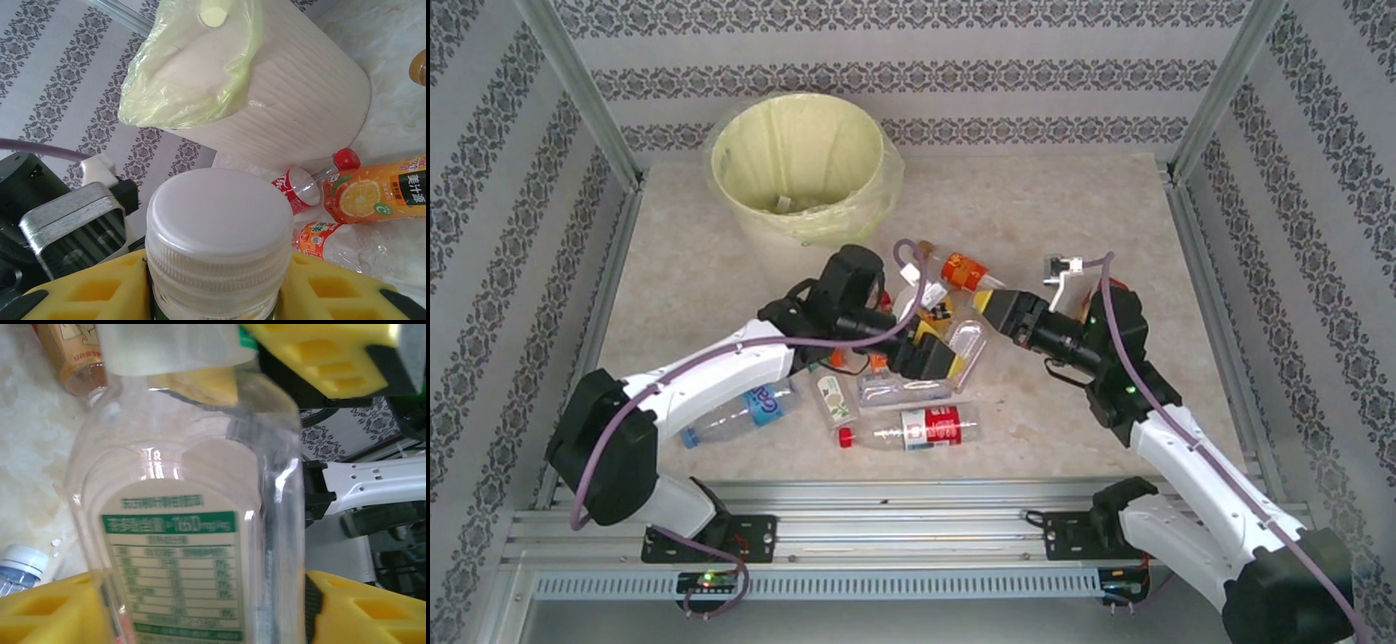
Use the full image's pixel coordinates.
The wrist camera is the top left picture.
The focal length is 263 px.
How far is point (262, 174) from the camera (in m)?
0.546
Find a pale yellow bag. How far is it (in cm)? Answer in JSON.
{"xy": [193, 73], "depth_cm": 27.2}
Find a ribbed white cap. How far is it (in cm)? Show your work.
Position in the image: (220, 220)
Edge pixels: (145, 244), (290, 244)
Apparent size = 290 - 145 = 145 px
Actual size ≈ 3.8 cm
Distance from the camera = focal length · actual size / apparent size = 263 · 3.8 / 145 = 6.9 cm
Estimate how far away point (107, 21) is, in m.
0.771
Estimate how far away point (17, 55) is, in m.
0.672
